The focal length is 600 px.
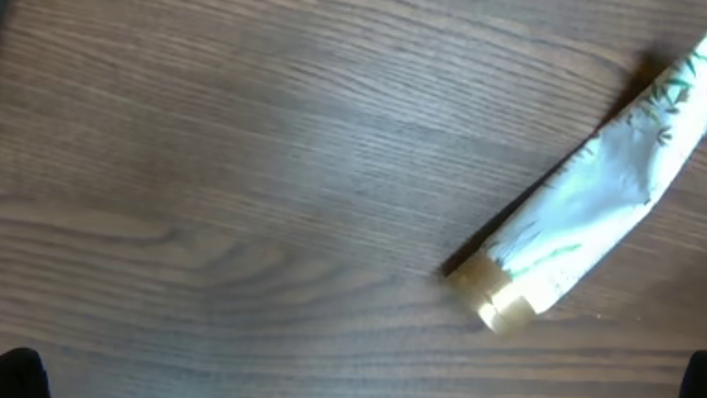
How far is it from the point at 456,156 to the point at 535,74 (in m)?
0.070

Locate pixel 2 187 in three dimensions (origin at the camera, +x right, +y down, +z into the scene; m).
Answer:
(-0.198, -0.006, 0.338)

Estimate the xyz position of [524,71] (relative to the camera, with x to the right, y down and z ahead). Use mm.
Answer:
(103, -77, 360)

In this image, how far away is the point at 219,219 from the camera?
1.150 feet

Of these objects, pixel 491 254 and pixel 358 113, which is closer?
pixel 491 254

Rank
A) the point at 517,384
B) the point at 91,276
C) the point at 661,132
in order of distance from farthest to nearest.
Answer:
1. the point at 517,384
2. the point at 91,276
3. the point at 661,132

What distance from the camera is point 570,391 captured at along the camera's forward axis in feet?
1.248

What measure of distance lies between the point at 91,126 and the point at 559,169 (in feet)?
0.897

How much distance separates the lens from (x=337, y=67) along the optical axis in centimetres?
34.9

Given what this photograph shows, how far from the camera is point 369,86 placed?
0.352 metres

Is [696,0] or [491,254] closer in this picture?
[491,254]

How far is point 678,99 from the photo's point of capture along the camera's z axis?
0.321 meters

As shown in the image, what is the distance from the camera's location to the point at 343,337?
36.4 cm

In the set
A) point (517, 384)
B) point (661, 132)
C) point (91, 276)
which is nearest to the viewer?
point (661, 132)

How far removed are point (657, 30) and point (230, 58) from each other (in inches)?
10.30

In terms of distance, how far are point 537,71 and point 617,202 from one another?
0.092 m

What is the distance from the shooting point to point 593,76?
0.364 m

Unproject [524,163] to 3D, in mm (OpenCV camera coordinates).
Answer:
(104, -22, 365)

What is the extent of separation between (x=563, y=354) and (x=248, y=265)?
0.662 feet

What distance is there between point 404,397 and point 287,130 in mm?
176

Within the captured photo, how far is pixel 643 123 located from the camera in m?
0.338

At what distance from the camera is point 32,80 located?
0.334 m

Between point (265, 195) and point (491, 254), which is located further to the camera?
point (265, 195)
